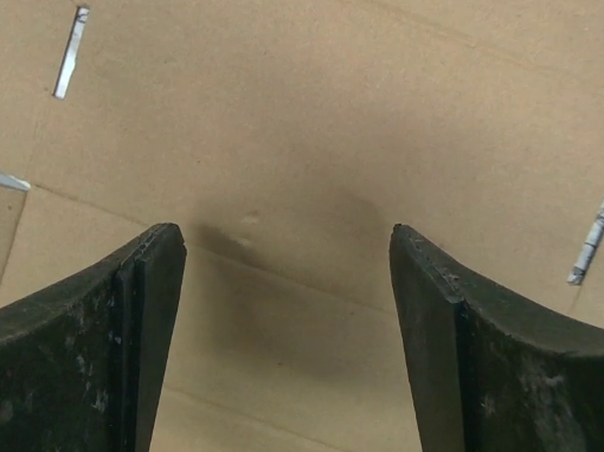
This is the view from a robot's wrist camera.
The side of the gripper that the plain brown cardboard box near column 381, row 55 is on is the right.
Depth-wise, along the approach, the plain brown cardboard box lies in front of the fingers by 1.9 in.
